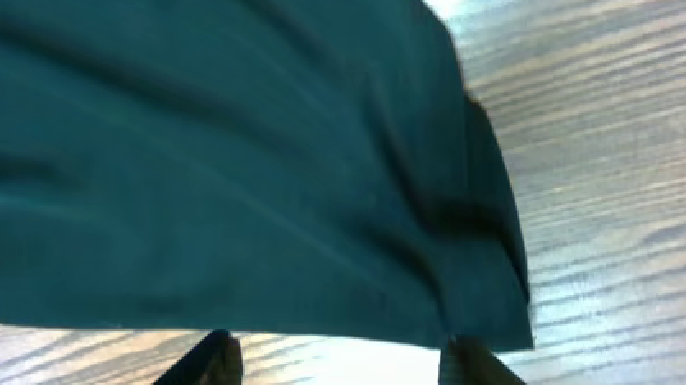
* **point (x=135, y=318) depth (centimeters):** 29.7
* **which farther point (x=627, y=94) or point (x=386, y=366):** point (x=386, y=366)
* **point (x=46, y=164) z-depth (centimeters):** 26.9
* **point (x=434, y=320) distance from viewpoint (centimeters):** 26.1
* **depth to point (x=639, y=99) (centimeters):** 21.0
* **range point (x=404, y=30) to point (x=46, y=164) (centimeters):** 19.2
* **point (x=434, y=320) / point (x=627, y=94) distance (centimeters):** 13.3
